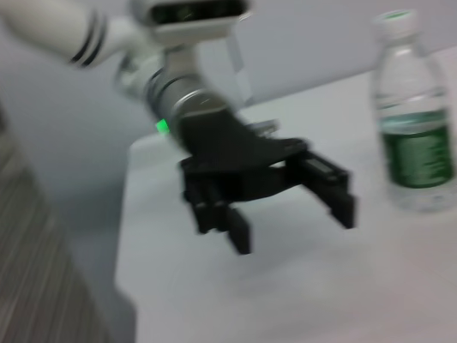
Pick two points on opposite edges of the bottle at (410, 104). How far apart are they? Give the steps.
Physical size ≈ 17.8 cm
Opposite edges: (392, 11), (432, 211)
Size in the image = √((432 − 392)² + (211 − 11)²) = 204 px
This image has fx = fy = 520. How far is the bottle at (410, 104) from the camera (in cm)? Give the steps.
Depth = focal length × physical size ÷ size in the image = 520 × 17.8 ÷ 204 = 45.4 cm
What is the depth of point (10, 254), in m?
2.219
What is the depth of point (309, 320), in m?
0.389
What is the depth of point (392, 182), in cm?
47.5
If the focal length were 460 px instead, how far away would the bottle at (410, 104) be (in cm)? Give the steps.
Depth = focal length × physical size ÷ size in the image = 460 × 17.8 ÷ 204 = 40.1 cm
